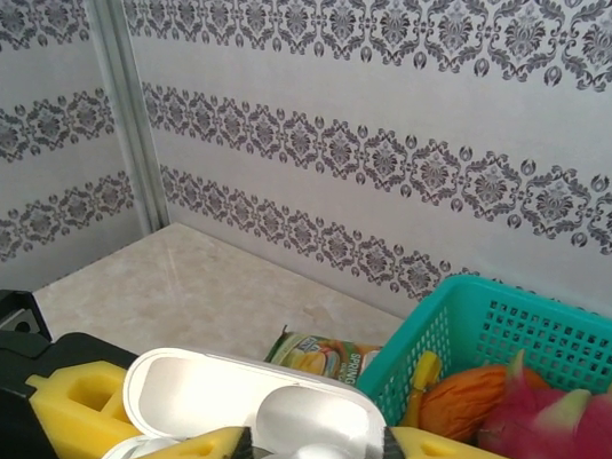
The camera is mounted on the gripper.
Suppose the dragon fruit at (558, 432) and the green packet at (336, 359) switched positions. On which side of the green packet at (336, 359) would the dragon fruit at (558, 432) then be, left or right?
left

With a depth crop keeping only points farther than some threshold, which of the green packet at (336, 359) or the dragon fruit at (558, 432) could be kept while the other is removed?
the green packet

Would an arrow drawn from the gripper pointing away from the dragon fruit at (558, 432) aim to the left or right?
left

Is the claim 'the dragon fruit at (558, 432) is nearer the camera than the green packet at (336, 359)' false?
no

